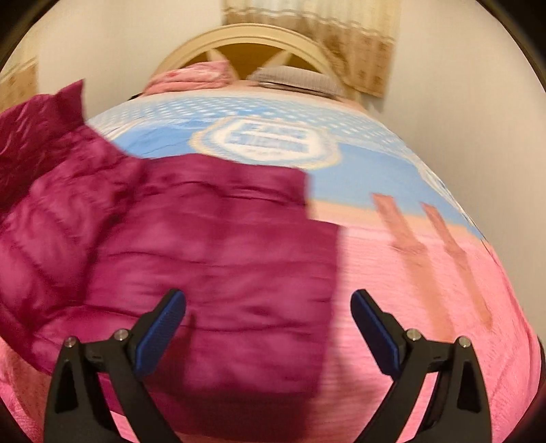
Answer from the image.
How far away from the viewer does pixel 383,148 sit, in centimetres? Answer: 50.2 centimetres or so.
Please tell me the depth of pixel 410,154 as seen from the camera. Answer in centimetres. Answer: Looks like 57.7 centimetres.
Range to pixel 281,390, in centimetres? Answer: Depth: 10.3 centimetres.
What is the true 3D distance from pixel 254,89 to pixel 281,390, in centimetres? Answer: Estimated: 133.2 centimetres.
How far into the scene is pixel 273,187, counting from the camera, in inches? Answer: The camera is 9.0 inches from pixel 273,187.
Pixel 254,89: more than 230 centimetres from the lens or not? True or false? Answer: false
